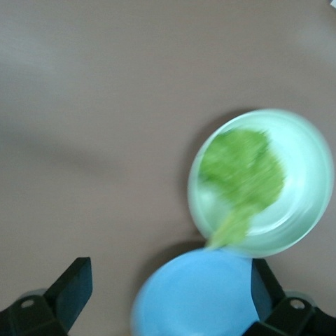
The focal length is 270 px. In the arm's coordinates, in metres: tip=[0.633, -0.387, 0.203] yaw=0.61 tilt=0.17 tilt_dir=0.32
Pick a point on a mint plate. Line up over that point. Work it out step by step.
Mint plate: pixel (309, 161)
Where the gripper would land: (155, 197)
Gap right in the picture: about 0.214 m
Gap up in the picture: about 0.042 m
Picture right, in the arm's axes = (cos(yaw), sin(yaw)) = (cos(0.61), sin(0.61)) = (0.820, 0.573)
Picture up, in the arm's axes = (-sin(yaw), cos(yaw)) = (-0.573, 0.820)
Move = gap right * picture right + gap up * picture up = 0.214 * (0.820, 0.573) + 0.042 * (-0.573, 0.820) = (0.151, 0.157) m
Goal = tip + move = (0.633, -0.387) + (0.151, 0.157) = (0.784, -0.230) m
Length of the move = sqrt(0.151^2 + 0.157^2) = 0.218 m
Already lined up (within 0.02 m)? 0.218 >= 0.02, so no
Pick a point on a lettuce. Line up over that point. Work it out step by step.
Lettuce: pixel (242, 171)
Where the gripper would land: (155, 197)
Gap right in the picture: about 0.112 m
Gap up in the picture: about 0.033 m
Picture right, in the arm's axes = (cos(yaw), sin(yaw)) = (cos(0.61), sin(0.61)) = (0.820, 0.573)
Picture up, in the arm's axes = (-sin(yaw), cos(yaw)) = (-0.573, 0.820)
Move = gap right * picture right + gap up * picture up = 0.112 * (0.820, 0.573) + 0.033 * (-0.573, 0.820) = (0.073, 0.091) m
Goal = tip + move = (0.633, -0.387) + (0.073, 0.091) = (0.706, -0.296) m
Length of the move = sqrt(0.073^2 + 0.091^2) = 0.117 m
Already lined up (within 0.02 m)? 0.117 >= 0.02, so no
